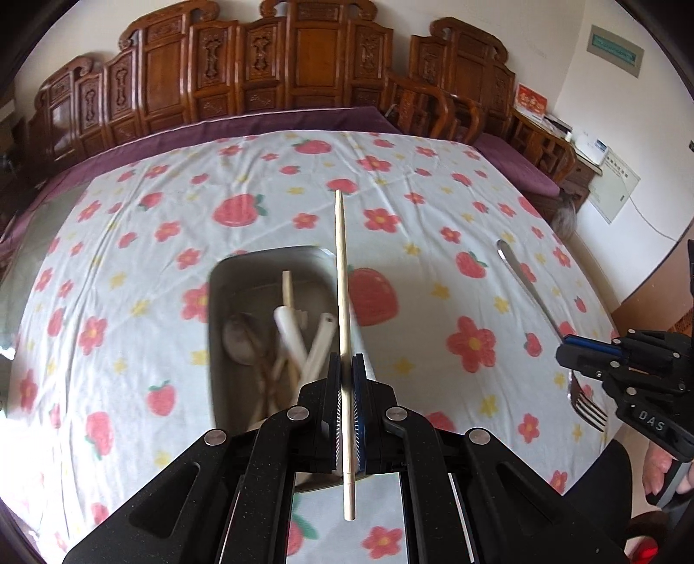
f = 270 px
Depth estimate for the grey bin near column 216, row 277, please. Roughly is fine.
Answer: Roughly 23cm from the viewpoint.
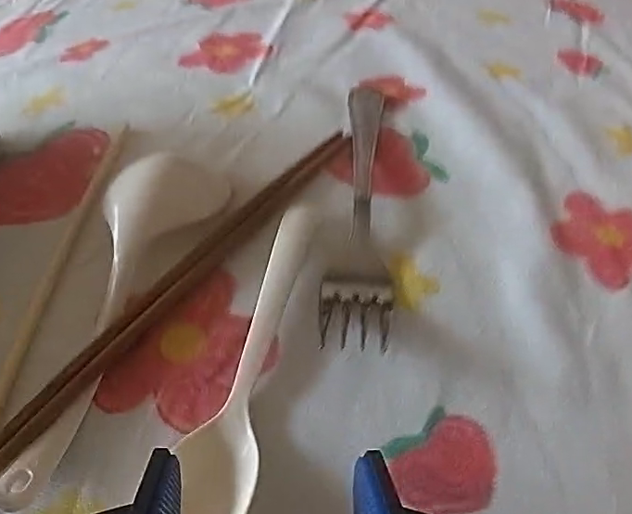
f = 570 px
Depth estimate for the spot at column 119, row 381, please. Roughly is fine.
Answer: Roughly 19cm from the viewpoint.
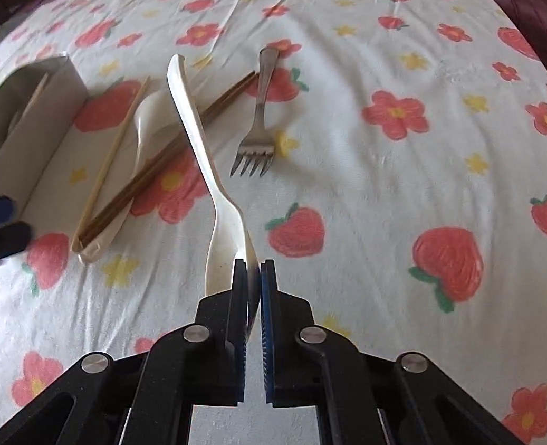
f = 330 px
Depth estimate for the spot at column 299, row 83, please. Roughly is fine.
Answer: Roughly 26cm from the viewpoint.
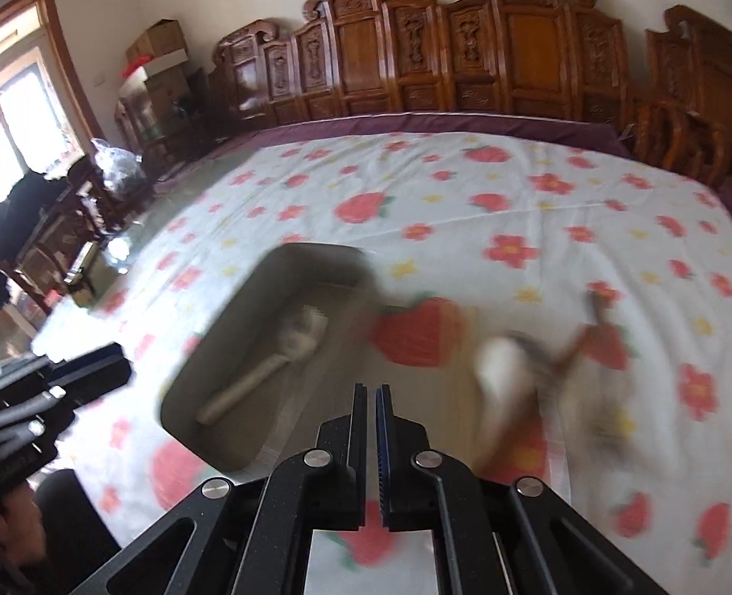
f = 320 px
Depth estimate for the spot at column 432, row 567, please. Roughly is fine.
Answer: Roughly 14cm from the viewpoint.
